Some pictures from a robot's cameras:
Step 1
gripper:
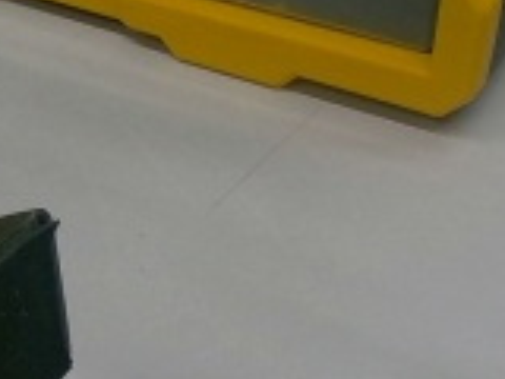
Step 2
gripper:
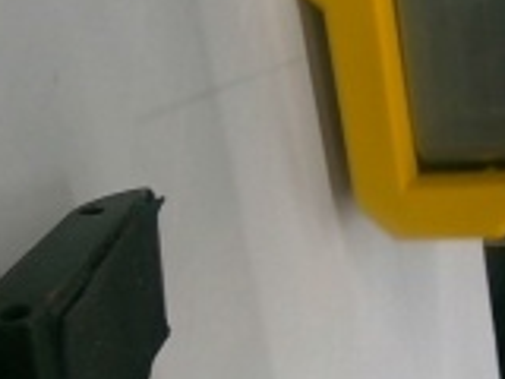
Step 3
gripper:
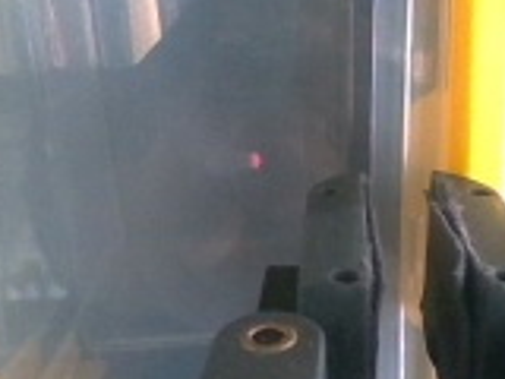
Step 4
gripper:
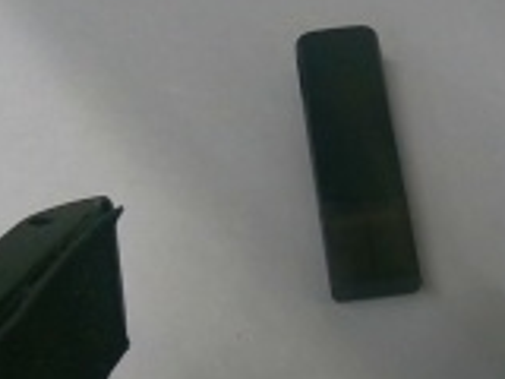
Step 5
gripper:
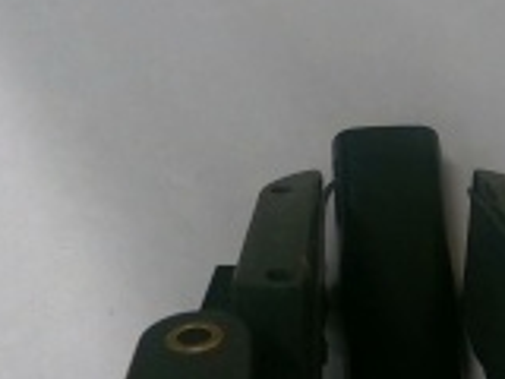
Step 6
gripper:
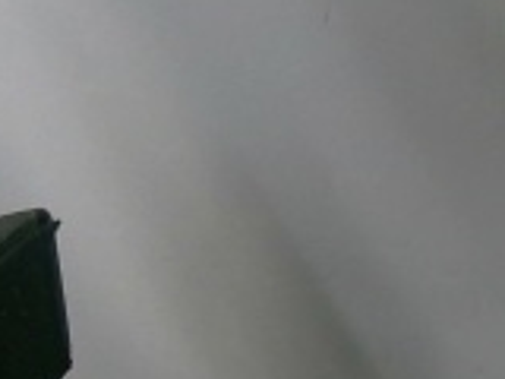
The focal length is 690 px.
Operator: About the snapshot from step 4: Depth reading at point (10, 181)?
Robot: Relative to the camera, point (10, 181) sits at a depth of 150mm.
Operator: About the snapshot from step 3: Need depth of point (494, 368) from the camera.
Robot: The scene depth at point (494, 368) is 78mm.
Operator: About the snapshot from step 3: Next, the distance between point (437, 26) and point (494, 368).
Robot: The real-world distance between point (437, 26) and point (494, 368) is approximately 48mm.
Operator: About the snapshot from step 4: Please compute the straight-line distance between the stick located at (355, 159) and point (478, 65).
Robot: The direct distance between the stick located at (355, 159) and point (478, 65) works out to 45mm.
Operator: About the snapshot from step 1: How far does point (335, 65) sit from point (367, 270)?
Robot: The distance from point (367, 270) to point (335, 65) is 91mm.
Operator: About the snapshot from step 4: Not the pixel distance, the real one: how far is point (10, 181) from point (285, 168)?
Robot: The 3D distance between point (10, 181) and point (285, 168) comes to 58mm.
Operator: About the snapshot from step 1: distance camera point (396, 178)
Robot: The depth of point (396, 178) is 227mm.
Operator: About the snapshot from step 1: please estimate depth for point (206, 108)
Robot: From where the picture was taken, point (206, 108) is about 266mm away.
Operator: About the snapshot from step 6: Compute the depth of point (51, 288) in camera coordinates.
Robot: Point (51, 288) sits 89mm from the camera.
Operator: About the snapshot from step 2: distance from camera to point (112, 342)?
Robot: From where the picture was taken, point (112, 342) is about 80mm away.
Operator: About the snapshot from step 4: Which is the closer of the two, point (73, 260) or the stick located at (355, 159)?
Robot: Measured from the camera, the closer of point (73, 260) and the stick located at (355, 159) is point (73, 260).
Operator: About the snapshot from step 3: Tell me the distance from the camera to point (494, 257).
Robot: Relative to the camera, point (494, 257) sits at a depth of 79mm.
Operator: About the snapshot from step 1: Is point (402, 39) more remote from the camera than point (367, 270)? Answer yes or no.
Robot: yes
